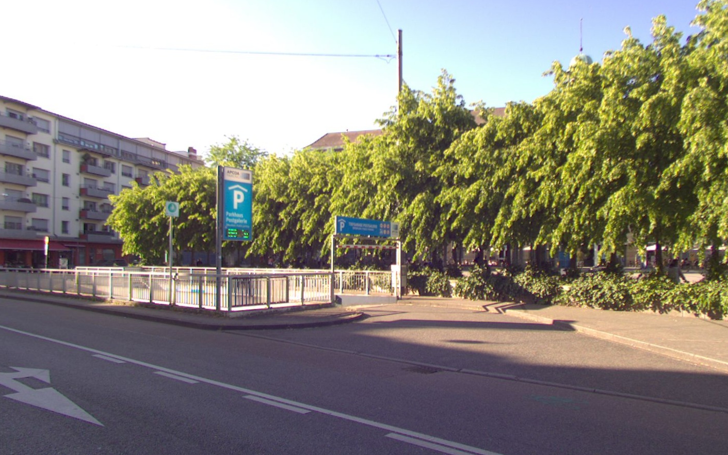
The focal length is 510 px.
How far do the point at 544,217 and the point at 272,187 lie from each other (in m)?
16.7

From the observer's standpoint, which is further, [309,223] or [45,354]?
[309,223]

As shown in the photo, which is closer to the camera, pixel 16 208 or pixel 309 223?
pixel 309 223

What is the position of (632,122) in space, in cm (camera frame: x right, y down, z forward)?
(686, -261, 1348)

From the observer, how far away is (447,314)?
14940 mm

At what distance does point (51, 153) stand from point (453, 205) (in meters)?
58.2

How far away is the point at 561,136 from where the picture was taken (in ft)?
50.8

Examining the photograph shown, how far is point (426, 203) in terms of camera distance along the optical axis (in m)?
19.0

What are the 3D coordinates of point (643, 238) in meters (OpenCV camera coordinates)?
(7.23, 0.28, 13.54)

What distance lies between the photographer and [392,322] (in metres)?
13.0

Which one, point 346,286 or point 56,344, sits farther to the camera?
point 346,286

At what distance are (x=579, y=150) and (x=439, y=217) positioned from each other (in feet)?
19.7

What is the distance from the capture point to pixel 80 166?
64.0 m

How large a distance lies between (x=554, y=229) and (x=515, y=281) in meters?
2.55

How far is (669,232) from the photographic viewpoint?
45.4 feet

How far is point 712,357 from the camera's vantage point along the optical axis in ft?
25.9

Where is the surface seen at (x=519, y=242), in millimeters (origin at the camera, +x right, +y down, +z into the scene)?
(4906, 454, 16342)

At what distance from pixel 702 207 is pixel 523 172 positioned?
5.19m

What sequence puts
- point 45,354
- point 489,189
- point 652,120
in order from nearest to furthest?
point 45,354
point 652,120
point 489,189

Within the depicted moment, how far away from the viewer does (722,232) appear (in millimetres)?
12235

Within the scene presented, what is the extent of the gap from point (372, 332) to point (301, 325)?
1.80 m

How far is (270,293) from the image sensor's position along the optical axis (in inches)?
566

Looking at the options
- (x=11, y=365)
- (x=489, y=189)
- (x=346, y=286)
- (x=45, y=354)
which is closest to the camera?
(x=11, y=365)
